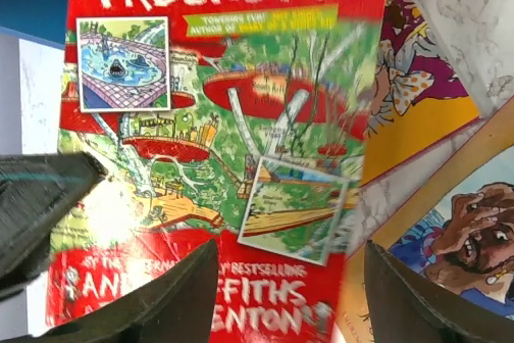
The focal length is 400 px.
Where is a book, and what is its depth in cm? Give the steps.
Location: (219, 74)
Opposite edges: (61, 127), (363, 155)
Apparent size = √((363 - 61)² + (155 - 127)²) = 303 px
True size ≈ 12.7 cm
Distance from the camera = focal length × true size / apparent size = 400 × 12.7 / 303 = 16.8 cm
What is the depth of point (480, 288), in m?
0.193
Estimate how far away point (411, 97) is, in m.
0.208
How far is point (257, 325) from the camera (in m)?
0.166
